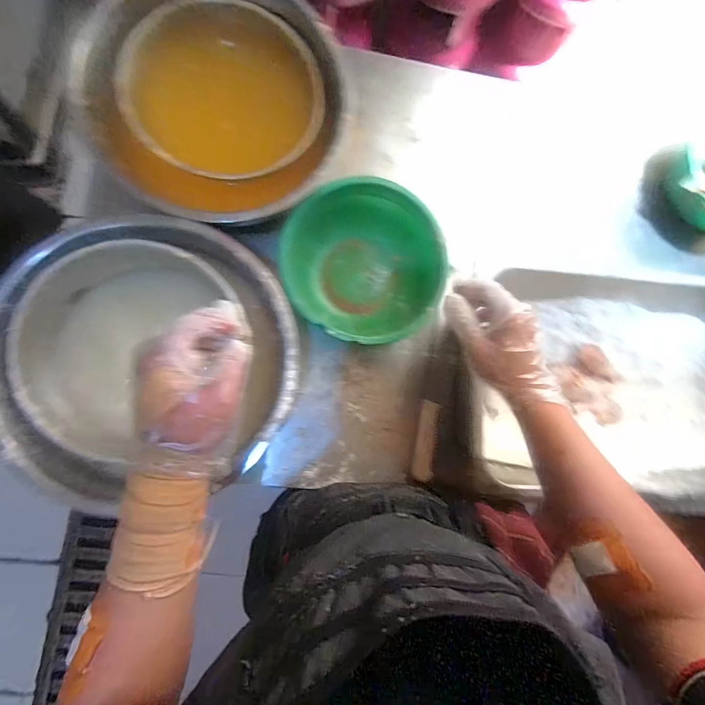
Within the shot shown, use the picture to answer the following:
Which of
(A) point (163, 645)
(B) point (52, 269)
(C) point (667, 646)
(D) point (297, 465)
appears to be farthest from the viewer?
(D) point (297, 465)

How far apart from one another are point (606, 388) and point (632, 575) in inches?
17.71

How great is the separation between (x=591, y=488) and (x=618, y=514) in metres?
0.03

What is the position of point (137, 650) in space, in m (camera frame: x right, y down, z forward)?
(-0.179, 0.249, 0.304)

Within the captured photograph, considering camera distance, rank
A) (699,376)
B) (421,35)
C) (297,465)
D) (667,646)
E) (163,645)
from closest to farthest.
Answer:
(667,646) < (163,645) < (297,465) < (699,376) < (421,35)

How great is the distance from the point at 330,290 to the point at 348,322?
0.07m

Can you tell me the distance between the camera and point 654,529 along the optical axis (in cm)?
33.0

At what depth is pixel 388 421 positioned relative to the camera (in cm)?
63.8

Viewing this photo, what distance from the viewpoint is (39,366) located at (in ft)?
1.55

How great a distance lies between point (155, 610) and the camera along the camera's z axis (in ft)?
1.05

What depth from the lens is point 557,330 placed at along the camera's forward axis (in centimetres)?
65.4

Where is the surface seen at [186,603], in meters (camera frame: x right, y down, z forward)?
(-0.157, 0.238, 0.347)

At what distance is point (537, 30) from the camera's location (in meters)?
1.21

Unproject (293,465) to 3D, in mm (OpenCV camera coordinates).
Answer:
(-96, 185, 596)

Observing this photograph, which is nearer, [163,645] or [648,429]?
[163,645]

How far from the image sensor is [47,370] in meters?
0.48

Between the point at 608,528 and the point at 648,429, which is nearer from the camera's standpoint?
the point at 608,528

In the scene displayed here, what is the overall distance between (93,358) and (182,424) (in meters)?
0.34

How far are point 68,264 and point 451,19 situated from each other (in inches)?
50.27

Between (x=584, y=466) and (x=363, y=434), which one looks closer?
(x=584, y=466)

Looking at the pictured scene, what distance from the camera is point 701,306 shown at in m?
0.68

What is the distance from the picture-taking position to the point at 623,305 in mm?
645

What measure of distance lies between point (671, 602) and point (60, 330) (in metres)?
0.72
